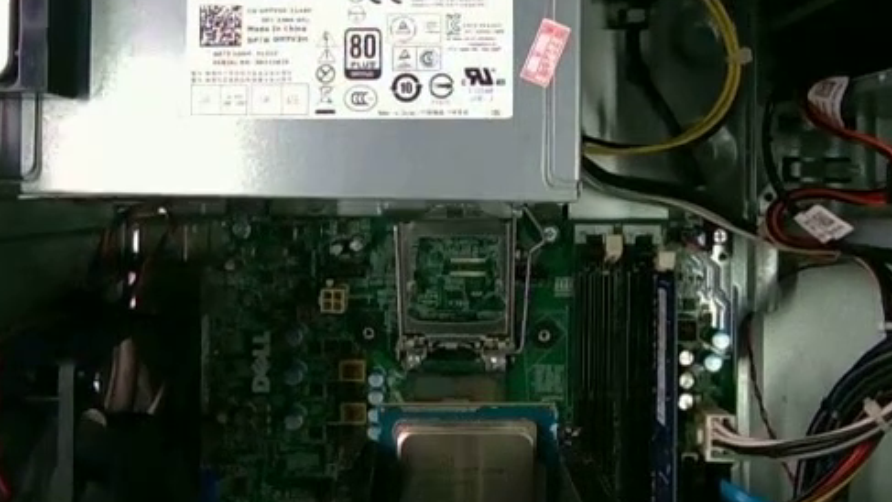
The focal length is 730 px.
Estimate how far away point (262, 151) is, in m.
0.171
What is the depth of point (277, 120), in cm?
17.2
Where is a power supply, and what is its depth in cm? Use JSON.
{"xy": [306, 30], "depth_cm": 17.2}
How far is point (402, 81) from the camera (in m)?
0.171
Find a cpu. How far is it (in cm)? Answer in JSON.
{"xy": [466, 493], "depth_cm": 15.1}
